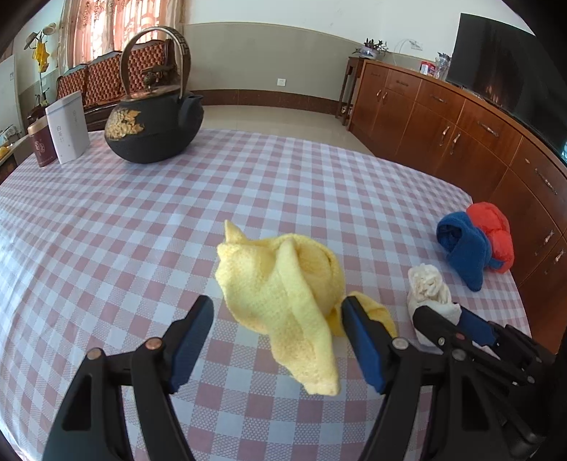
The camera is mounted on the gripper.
### Which is closer to where the photo was taken from, the yellow cloth at pixel (x=282, y=288) or the teapot at pixel (x=153, y=129)?
yellow cloth

### What's the z-distance of the spot at pixel (x=184, y=268) from the camera? In cm, please. Just the number.
15.0

### How far away from the viewer does the spot at pixel (x=235, y=222) sit? In cm, please. Just the number.
19.2

### Tell me: the spot at pixel (x=249, y=359) or the spot at pixel (x=248, y=171), which is nearer the camera?
spot at pixel (x=249, y=359)

### Tell me how far into the scene the spot at pixel (x=338, y=425) sits, measured from the camera. In cm, please. Just the number.
8.7

### Say which is nearer to the lens: the spot at pixel (x=359, y=202) or the spot at pixel (x=271, y=94).
spot at pixel (x=359, y=202)

### Give an estimate of the distance between the yellow cloth at pixel (x=282, y=288) and the teapot at pixel (x=153, y=129). In cm, please. Just the number.
23.1

